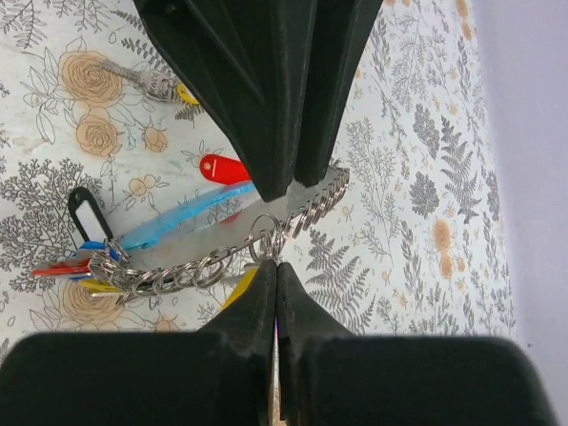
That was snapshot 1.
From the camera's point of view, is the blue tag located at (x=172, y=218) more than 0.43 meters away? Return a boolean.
false

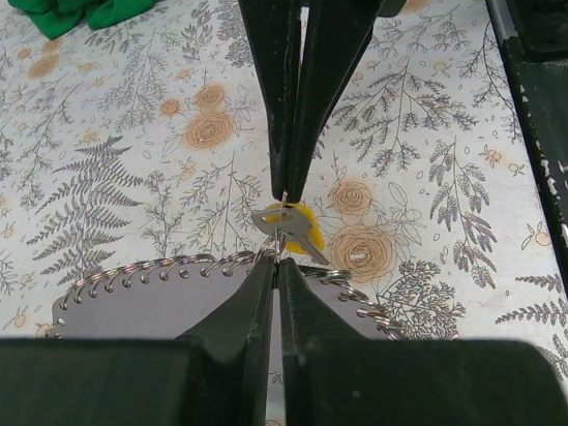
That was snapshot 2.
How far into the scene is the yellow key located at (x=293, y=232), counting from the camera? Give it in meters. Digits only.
0.176

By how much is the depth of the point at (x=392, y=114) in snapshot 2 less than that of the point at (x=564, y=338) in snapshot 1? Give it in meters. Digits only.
0.254

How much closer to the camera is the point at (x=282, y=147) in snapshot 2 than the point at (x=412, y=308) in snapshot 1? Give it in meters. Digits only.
0.290

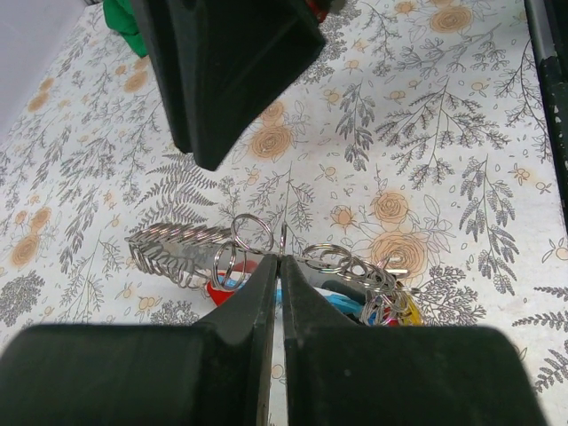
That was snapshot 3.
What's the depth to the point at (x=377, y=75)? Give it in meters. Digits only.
0.342

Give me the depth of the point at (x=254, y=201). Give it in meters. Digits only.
0.321

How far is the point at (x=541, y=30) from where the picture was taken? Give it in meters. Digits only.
0.302

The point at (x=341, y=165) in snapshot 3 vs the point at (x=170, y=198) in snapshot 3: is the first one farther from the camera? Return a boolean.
false

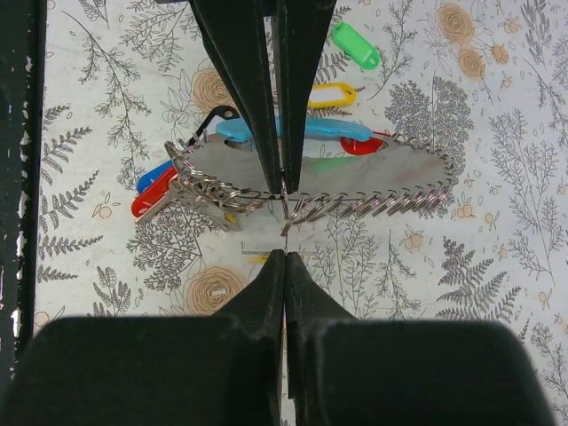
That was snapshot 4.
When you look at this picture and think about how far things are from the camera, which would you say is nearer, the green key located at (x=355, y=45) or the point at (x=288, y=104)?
point at (x=288, y=104)

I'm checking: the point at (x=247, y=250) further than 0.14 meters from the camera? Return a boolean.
true

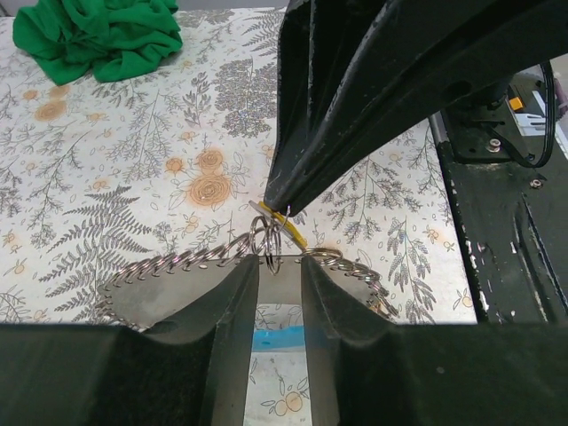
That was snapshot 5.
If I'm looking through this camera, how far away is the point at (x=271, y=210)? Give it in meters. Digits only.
0.144

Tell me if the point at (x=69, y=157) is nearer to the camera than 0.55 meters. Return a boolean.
true

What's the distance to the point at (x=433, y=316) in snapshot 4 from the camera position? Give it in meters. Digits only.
0.277

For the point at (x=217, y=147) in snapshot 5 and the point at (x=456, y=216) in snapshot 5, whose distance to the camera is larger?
point at (x=217, y=147) in snapshot 5

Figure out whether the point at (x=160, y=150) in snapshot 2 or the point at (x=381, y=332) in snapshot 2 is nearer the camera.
point at (x=381, y=332) in snapshot 2

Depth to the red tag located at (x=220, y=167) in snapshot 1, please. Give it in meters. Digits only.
0.304

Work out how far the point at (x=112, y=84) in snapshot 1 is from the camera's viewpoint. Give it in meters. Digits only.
0.262

